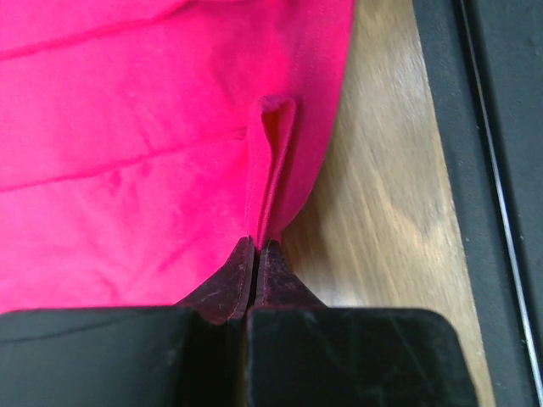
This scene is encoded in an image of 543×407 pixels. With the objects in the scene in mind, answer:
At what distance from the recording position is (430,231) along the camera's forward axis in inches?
6.19

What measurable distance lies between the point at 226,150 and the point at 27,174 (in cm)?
15.7

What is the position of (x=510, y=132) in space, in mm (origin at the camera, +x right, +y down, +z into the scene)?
(103, -33, 143)

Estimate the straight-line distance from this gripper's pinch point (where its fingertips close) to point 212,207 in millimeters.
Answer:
47

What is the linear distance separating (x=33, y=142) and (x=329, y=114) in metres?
0.20

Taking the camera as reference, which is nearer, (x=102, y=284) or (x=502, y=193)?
(x=502, y=193)

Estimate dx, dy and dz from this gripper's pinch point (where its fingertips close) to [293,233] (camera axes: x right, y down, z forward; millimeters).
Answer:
(17, -3, 29)

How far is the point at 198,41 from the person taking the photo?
0.589 feet

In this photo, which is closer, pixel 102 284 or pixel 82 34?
pixel 82 34

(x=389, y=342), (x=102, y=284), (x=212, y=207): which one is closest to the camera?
(x=389, y=342)

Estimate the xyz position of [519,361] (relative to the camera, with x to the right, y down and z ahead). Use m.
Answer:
(0.115, 0.072, 0.154)

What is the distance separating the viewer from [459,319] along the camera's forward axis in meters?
0.16

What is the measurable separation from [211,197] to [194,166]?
0.065 ft

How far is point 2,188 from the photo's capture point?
0.24 m

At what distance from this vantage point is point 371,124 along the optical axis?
0.524 ft

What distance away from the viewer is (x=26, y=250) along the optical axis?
23.7 cm

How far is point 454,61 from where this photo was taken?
14.7 centimetres

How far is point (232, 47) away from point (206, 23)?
2.0 cm

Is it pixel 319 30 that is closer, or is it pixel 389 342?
pixel 389 342

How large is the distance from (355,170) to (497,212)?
2.61 inches

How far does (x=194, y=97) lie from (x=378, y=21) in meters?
0.10

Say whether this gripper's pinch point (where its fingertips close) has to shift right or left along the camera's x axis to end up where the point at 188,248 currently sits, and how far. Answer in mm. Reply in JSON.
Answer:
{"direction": "left", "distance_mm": 44}

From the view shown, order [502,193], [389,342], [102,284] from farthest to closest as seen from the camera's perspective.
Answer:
[102,284] > [502,193] > [389,342]

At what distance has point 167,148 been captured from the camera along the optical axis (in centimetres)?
19.3

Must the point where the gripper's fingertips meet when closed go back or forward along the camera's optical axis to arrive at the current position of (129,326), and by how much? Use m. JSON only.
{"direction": "back", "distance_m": 0.117}

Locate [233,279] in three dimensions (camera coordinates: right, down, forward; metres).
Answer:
(-0.012, 0.020, 0.096)

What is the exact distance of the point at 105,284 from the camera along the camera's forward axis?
22.0 centimetres
